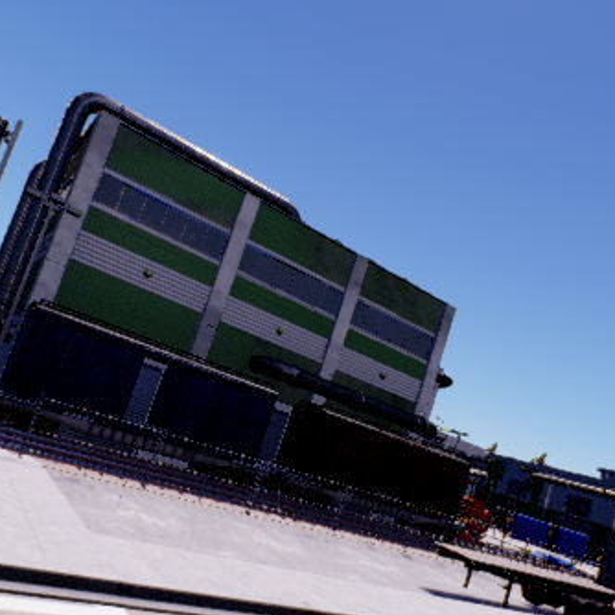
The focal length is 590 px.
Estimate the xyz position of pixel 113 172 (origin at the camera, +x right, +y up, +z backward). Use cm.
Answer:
(-935, 633, -2893)

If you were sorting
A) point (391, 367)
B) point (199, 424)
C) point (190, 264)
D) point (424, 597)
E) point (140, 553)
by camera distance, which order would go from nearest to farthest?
point (140, 553)
point (424, 597)
point (199, 424)
point (190, 264)
point (391, 367)

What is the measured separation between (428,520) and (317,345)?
467 inches

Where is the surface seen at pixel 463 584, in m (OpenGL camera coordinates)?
(6.56, -11.76, -23.90)

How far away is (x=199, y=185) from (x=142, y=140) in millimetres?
3440

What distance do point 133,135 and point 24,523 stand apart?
2257cm

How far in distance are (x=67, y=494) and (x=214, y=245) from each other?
17.6m

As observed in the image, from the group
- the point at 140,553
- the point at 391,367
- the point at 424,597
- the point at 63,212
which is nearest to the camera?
the point at 140,553

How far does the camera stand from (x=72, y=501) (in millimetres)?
16149

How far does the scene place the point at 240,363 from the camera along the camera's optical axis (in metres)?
32.1

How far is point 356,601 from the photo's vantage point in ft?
43.3

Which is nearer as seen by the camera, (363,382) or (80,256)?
(80,256)

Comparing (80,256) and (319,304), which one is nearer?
(80,256)

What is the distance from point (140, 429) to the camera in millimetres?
23952

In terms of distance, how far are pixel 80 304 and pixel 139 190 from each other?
636 cm

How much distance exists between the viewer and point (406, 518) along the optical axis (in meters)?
31.7

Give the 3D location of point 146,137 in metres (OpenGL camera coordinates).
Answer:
(-7.91, 8.15, -29.71)

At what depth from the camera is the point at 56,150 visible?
28.4m

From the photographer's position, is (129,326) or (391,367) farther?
(391,367)

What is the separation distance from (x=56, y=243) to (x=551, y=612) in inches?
1072

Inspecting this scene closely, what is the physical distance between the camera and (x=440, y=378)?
196 feet

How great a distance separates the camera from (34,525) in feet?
36.0

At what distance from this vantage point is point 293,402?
33.8 m
